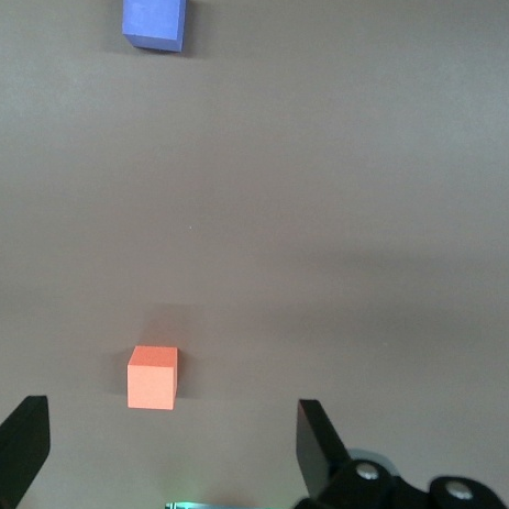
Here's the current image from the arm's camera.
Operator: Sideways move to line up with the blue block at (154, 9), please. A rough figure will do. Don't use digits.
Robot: left by four centimetres
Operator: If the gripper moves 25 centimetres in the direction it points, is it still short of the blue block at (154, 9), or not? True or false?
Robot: true
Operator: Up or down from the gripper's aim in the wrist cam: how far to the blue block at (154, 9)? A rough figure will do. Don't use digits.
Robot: up by twenty-eight centimetres
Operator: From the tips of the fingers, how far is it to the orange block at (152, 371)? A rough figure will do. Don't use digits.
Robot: forty-one centimetres
